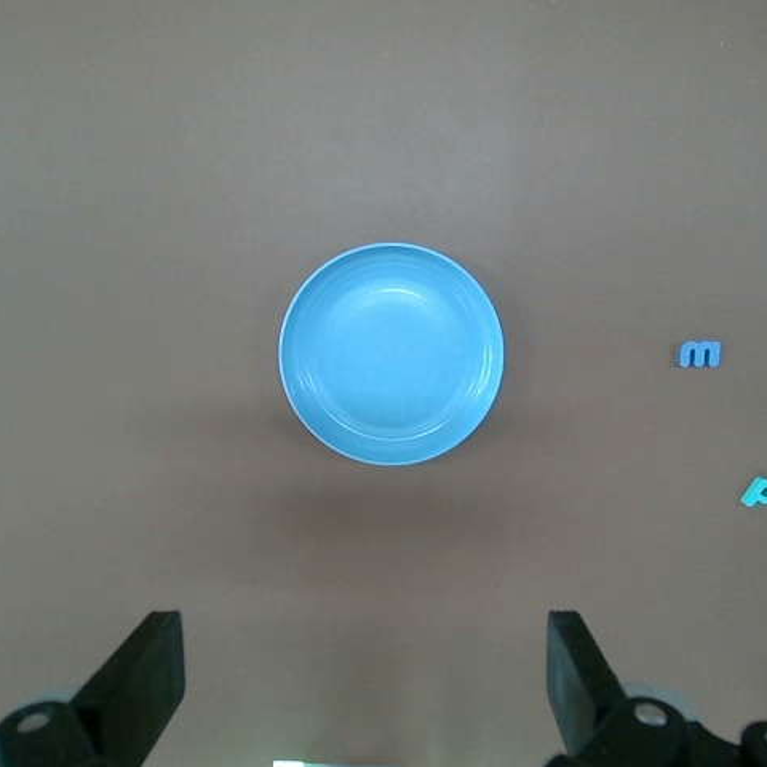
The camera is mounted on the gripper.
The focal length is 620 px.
With 30 cm more along my pointing direction, would I still be short of the blue plate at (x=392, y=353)? Write 1 for yes and 0 for no. 1
Estimate the vertical offset, in the gripper's frame, from the end-effector axis to the blue plate. I need it in centimetres. Digits only. Count up as positive. 6.0
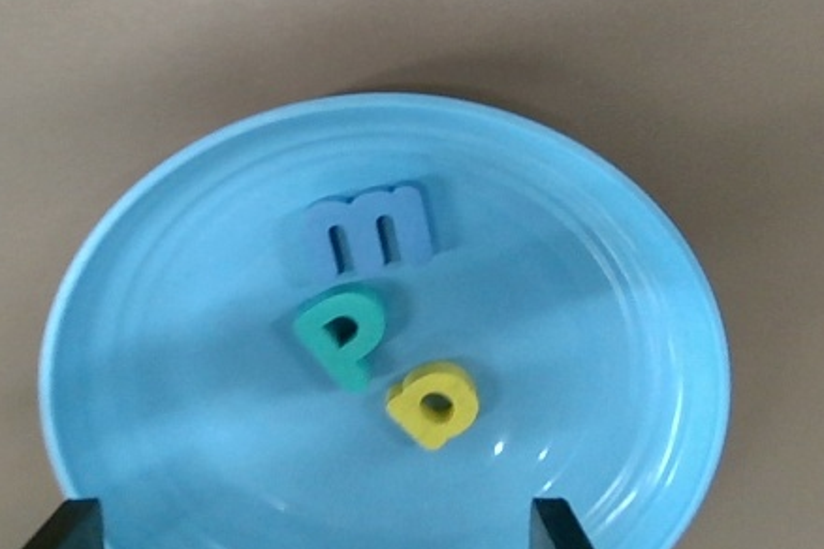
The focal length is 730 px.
With 4.5 cm more along my pointing direction, would I still be short of the blue plate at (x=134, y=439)? Write 1 for yes and 0 for no. 1
